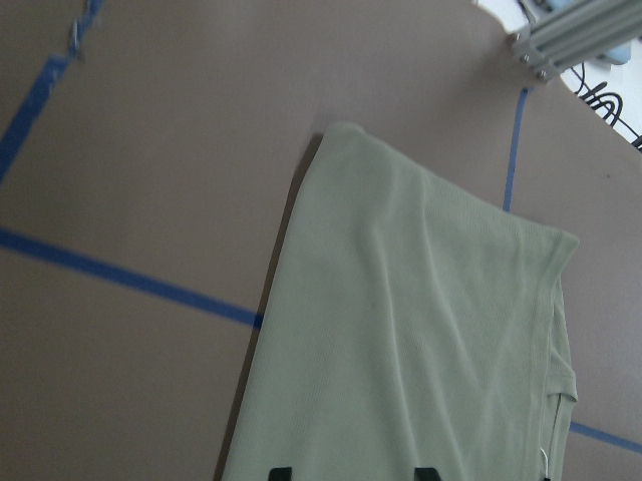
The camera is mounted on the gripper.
Query: How far off is the spot at <336, 193> from whoever took this picture? Measure in m. Return JSON.
Result: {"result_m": 0.359}
Query: Going by depth from the camera, is the spot at <541, 63> the nearer one relative to the spot at <261, 39>? Return JSON.
Result: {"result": false}
Query: Identify whichever of the spot at <2, 292> and the spot at <410, 405> lies farther from the camera. Return JSON.
Result: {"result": "spot at <410, 405>"}
Query: What depth would a depth sensor at the camera report for the spot at <309, 201>? Measure in m. Return JSON.
Result: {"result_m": 0.345}
Query: How far from the camera would you say the spot at <618, 339> is? Measure in m. Return JSON.
Result: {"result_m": 0.548}
